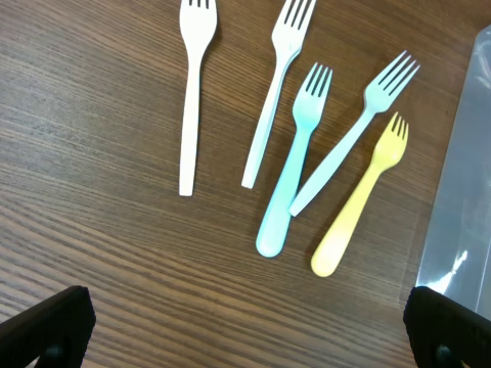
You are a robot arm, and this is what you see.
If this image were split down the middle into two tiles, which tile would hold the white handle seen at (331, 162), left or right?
right
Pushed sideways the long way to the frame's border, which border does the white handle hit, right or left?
left
